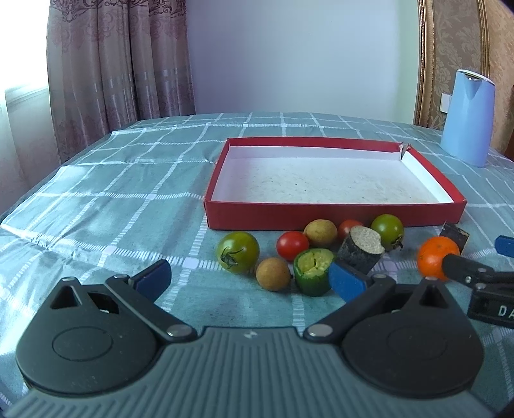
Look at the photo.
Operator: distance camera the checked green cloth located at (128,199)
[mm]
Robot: Roughly 297mm from the viewpoint.
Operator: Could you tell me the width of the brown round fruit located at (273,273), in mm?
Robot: Close to 26mm.
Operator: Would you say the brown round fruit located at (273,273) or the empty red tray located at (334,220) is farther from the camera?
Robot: The empty red tray, I'd say.
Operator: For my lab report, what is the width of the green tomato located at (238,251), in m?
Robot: About 0.034m across.
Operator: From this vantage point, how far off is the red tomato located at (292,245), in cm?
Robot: It's 19.8cm away.
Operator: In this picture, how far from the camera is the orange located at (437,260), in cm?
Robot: I'd say 15.7cm.
